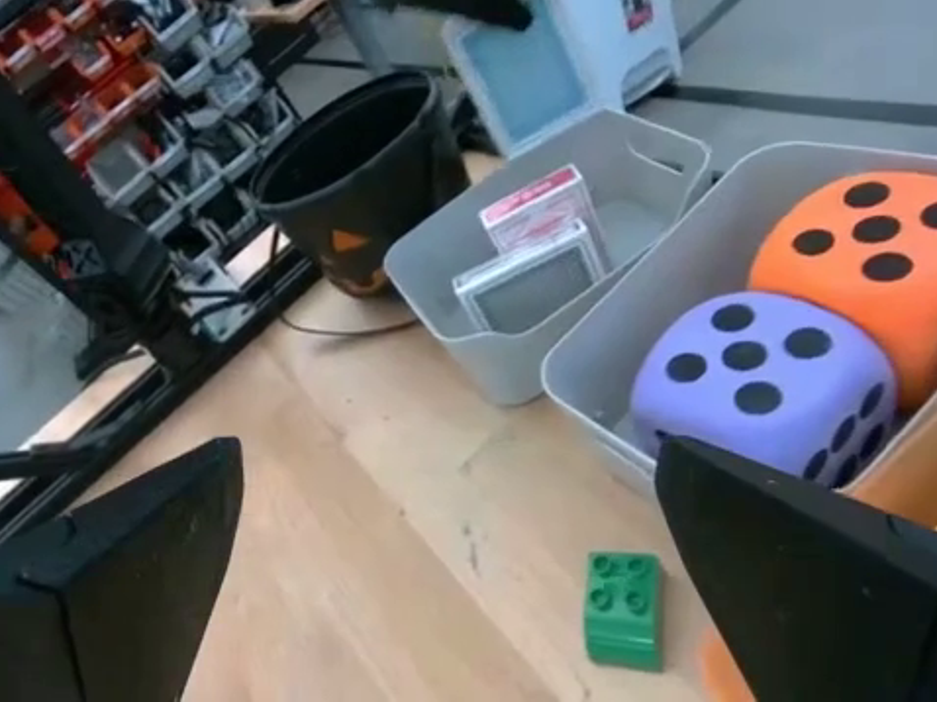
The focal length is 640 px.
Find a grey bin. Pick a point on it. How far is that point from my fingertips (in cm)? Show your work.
Where the fingertips would meet: at (448, 462), depth ≈ 10.9 cm
Grey bin: at (643, 191), depth ≈ 45.6 cm
Forward = object depth - fingertip depth = 45.6 - 10.9 = 34.7 cm
Right of the fingertips ≈ 17.5 cm
Down from the fingertips ≈ -13.6 cm
Straight-line distance = sqrt(forward^2 + right^2 + down^2) = sqrt(34.7^2 + 17.5^2 + (-13.6)^2) = 41.2 cm
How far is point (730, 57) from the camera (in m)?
2.024
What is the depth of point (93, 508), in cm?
7.6
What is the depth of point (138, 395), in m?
0.656
